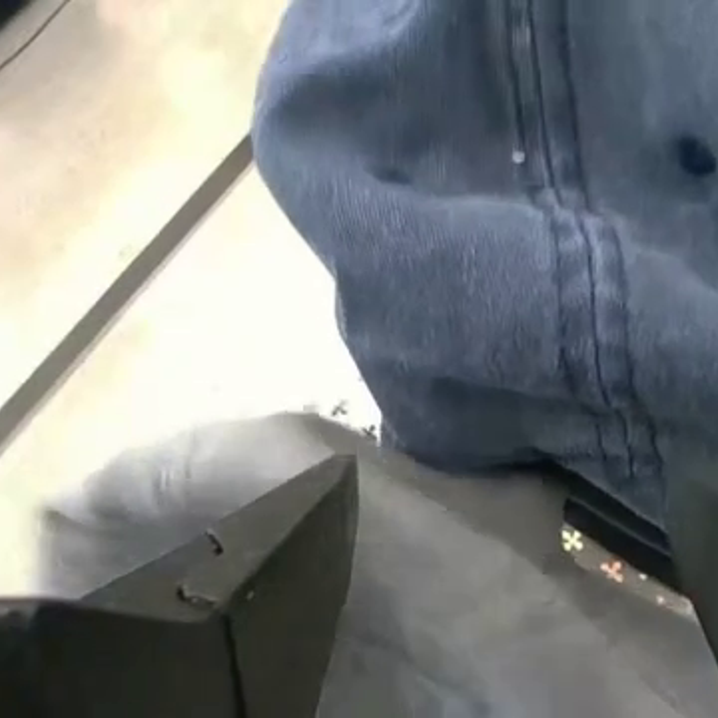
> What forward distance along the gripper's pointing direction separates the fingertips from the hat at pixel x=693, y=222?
0.05 metres from the fingertips.
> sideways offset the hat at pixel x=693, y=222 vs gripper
Should be 0.04 metres right.
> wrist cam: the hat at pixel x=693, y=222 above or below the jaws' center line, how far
A correction of 0.04 metres up.
